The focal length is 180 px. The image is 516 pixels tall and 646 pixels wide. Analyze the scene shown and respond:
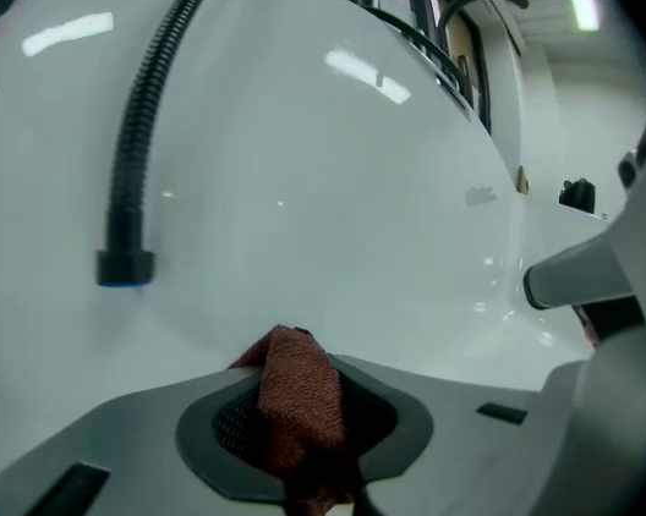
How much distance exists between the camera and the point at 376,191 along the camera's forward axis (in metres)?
0.132

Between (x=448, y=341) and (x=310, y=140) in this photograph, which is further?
(x=448, y=341)

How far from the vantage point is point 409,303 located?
170 mm

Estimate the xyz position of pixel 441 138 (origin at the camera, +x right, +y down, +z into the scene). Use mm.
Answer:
(136, -136, 178)

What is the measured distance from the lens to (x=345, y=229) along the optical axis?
0.123m

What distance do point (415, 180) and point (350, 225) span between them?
87mm

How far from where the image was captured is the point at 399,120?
0.141m

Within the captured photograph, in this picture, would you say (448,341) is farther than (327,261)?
Yes

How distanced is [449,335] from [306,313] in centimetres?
23.4

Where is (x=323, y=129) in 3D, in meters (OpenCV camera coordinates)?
(0.002, -0.084, 0.108)

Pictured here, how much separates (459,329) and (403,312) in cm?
16.5

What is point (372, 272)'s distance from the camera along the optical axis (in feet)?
0.456

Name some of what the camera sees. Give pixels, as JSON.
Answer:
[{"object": "black ribbed shower hose", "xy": [138, 130]}, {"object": "dark red cloth", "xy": [301, 399]}]

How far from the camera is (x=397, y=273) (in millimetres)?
154

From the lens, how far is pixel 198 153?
0.086 metres

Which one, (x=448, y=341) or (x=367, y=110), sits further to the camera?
(x=448, y=341)

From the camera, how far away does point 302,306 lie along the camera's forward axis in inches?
4.58

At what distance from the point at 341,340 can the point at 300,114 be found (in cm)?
16.0
